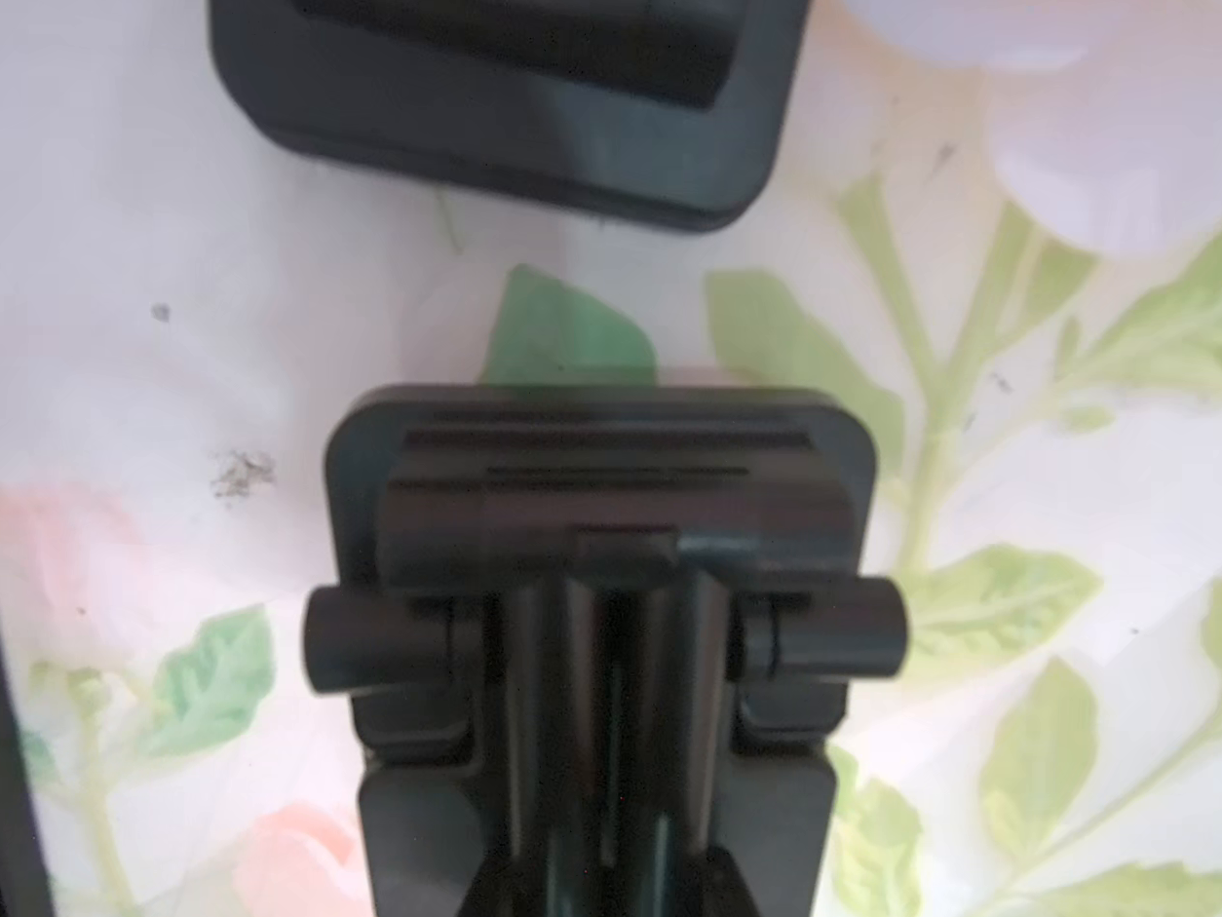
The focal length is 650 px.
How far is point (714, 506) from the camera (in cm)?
7.2
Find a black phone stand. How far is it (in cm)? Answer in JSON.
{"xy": [597, 630], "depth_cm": 7.3}
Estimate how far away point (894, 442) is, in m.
0.113
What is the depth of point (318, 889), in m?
0.137
